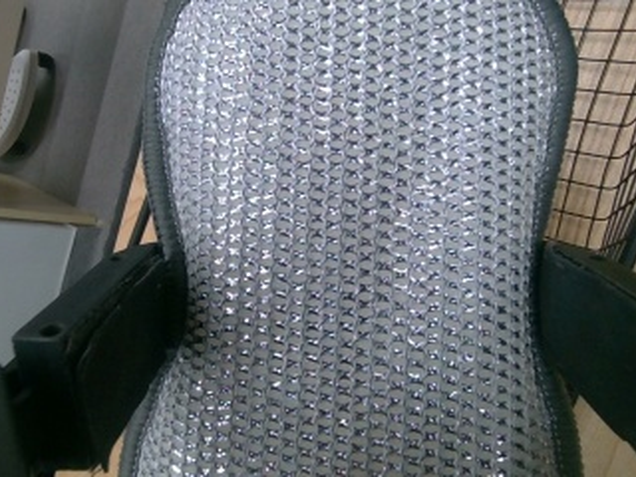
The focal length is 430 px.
the spot at (615,225) vs the spot at (370,142) farther:
The spot at (615,225)
lens-to-spot at (470,82) distance:
3.3 inches
more distant: the spot at (627,120) or the spot at (378,406):
The spot at (627,120)
camera depth of the spot at (380,307):
3.3 inches
